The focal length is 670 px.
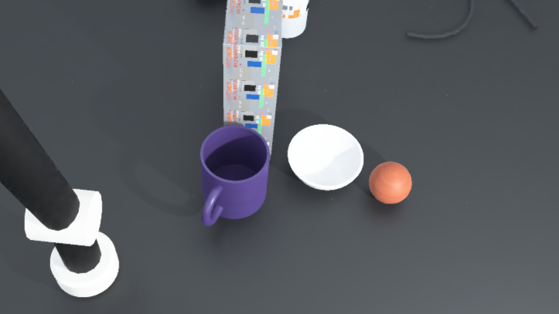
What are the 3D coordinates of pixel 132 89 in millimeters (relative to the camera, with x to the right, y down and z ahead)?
(-198, -91, 909)

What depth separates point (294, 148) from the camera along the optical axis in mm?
846

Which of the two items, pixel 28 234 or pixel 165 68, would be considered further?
pixel 165 68

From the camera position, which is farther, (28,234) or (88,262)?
(88,262)

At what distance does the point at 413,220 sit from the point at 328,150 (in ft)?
0.457

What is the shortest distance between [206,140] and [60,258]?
20.3 centimetres

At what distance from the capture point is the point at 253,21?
70.0 centimetres

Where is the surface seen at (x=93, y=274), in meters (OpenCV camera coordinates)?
(-0.200, 0.126, 0.728)

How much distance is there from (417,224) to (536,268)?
0.490 feet

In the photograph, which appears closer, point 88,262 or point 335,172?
point 88,262

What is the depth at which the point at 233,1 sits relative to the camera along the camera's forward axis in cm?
71.4

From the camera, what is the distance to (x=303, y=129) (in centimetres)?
85.2

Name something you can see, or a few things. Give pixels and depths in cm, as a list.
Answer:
- box [253, 42]: 68.5 cm
- mug [233, 163]: 84.8 cm
- ball [390, 182]: 80.0 cm
- bowl [325, 157]: 86.6 cm

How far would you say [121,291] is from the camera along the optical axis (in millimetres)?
756

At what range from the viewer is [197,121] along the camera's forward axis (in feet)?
2.914

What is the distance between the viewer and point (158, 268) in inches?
30.44

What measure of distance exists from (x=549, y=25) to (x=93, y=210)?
750mm

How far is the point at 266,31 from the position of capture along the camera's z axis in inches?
27.32
